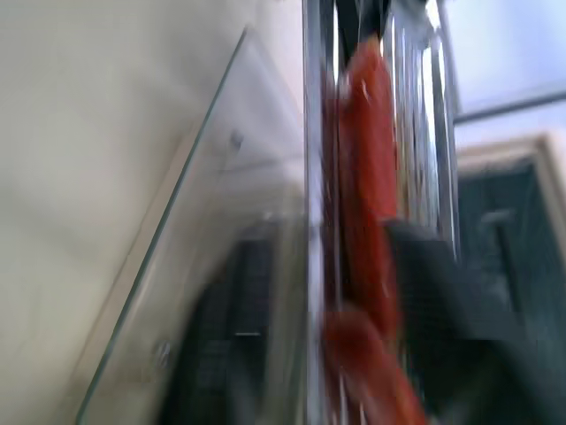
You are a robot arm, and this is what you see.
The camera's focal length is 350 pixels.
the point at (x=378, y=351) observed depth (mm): 76
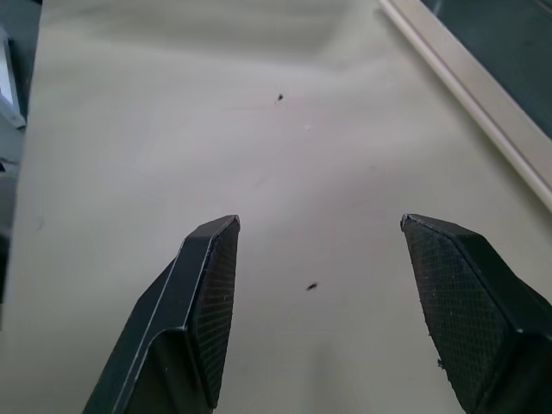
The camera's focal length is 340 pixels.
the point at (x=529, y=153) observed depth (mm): 199
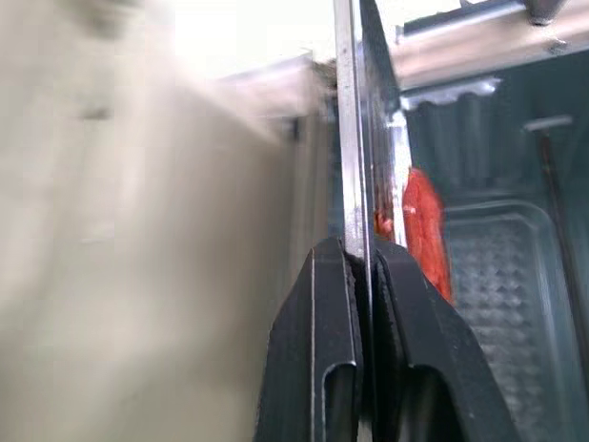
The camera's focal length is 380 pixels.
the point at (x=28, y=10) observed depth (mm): 113
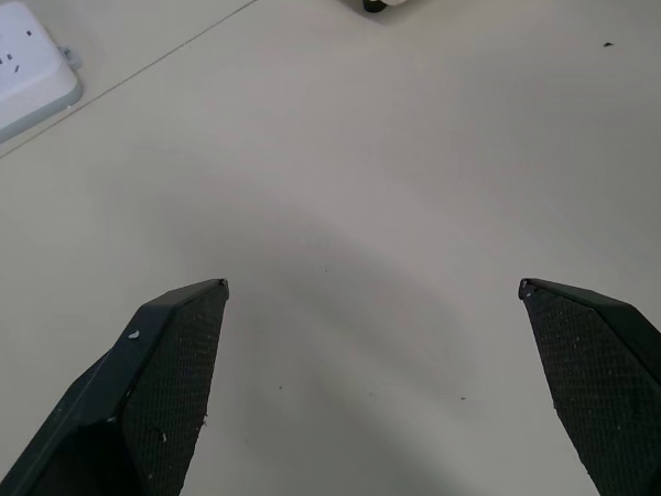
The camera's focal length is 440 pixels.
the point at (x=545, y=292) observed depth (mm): 91
